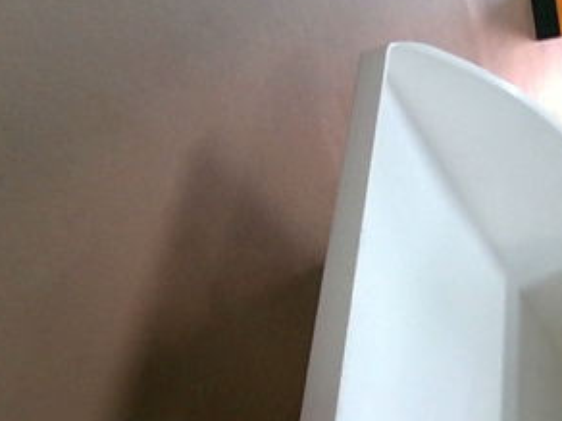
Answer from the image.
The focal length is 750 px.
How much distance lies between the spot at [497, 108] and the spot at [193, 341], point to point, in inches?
Looks like 5.9 in.
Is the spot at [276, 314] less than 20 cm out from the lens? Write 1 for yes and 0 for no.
0
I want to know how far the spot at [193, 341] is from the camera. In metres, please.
Around 0.293 m.
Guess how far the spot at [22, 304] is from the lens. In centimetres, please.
Depth: 22.9 cm.
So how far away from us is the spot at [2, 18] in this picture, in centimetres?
About 24.0 cm.
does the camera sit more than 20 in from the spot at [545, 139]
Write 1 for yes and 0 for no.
0
